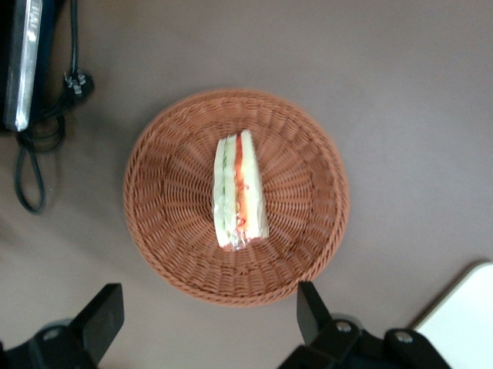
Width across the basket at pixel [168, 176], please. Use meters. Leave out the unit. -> 0.294
